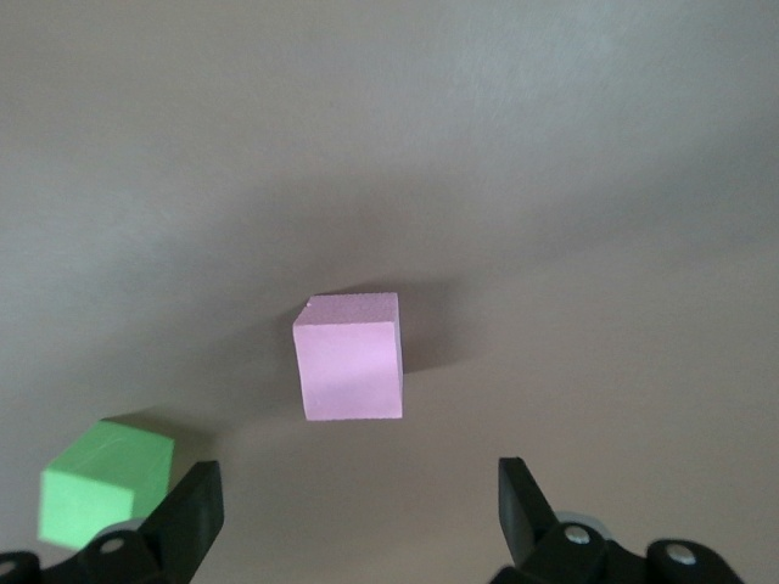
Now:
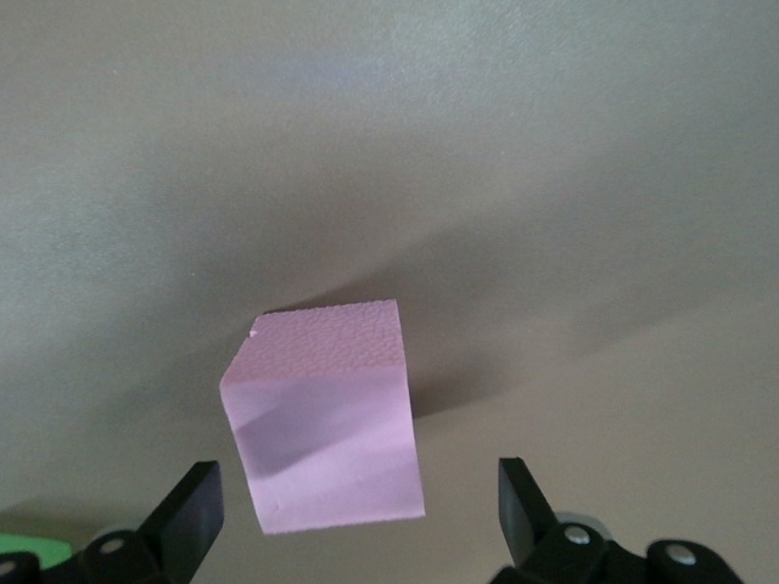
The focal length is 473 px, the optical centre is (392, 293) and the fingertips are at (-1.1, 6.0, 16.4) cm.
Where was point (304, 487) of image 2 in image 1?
[333, 391]
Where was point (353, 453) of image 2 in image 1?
[362, 372]
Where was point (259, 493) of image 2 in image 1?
[307, 394]
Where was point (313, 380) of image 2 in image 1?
[343, 327]
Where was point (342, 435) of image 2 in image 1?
[357, 361]
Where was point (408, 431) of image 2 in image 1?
[395, 362]
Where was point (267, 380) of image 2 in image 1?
[318, 325]
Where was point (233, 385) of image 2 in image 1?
[299, 326]
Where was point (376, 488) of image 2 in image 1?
[374, 396]
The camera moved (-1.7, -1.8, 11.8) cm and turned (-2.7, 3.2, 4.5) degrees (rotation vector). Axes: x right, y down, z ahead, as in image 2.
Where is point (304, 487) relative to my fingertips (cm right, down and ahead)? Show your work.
Match in image 1: (333, 391)
Lens distortion: small
Without the rotation = (333, 391) rotated by (2.7, -3.2, -4.5) degrees = (314, 374)
Parallax in y = 374 − 487 = -113 px
Pixels from centre = 374 − 293 = 81 px
Depth = (focal length × move down − pixels from centre × move ahead) ÷ parallax = (473 × (-1.8) − 81 × 11.8) ÷ (-113) = (-851.4 − 955.8) ÷ (-113) = -1807.2 ÷ (-113) = 16.0 cm
Right of the camera = (x − centre x) × depth ÷ focal length = (304 − 392) × 16.0 ÷ 473 = -3.0 cm
Down from the camera = (y − centre y) × depth ÷ focal length = (487 − 293) × 16.0 ÷ 473 = 6.6 cm
From the fingertips = (right, down, depth) − fingertips = (-3.0, 6.6, 16.0) − (-1.1, 6.0, 16.4) = (-1.9, 0.6, -0.4) cm
Would the fingertips close on that exact spot? yes
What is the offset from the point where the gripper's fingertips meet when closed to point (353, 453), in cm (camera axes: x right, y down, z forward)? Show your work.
Match in image 1: (362, 372)
Lens distortion: small
Without the rotation = (362, 372) rotated by (2.7, -3.2, -4.5) degrees = (341, 353)
Parallax in y = 353 − 453 = -100 px
Pixels from centre = 353 − 293 = 60 px
Depth = (focal length × move down − pixels from centre × move ahead) ÷ parallax = (473 × (-1.8) − 60 × 11.8) ÷ (-100) = (-851.4 − 708) ÷ (-100) = -1559.4 ÷ (-100) = 15.6 cm
Right of the camera = (x − centre x) × depth ÷ focal length = (353 − 392) × 15.6 ÷ 473 = -1.3 cm
Down from the camera = (y − centre y) × depth ÷ focal length = (453 − 293) × 15.6 ÷ 473 = 5.3 cm
From the fingertips = (right, down, depth) − fingertips = (-1.3, 5.3, 15.6) − (-1.1, 6.0, 16.4) = (-0.2, -0.7, -0.8) cm
Would the fingertips close on that exact spot? yes
